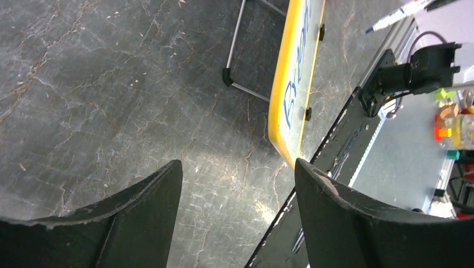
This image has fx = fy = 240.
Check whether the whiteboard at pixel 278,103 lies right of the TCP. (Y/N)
Y.
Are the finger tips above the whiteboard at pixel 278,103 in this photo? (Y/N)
N.
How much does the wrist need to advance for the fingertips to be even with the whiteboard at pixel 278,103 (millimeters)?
16 millimeters.
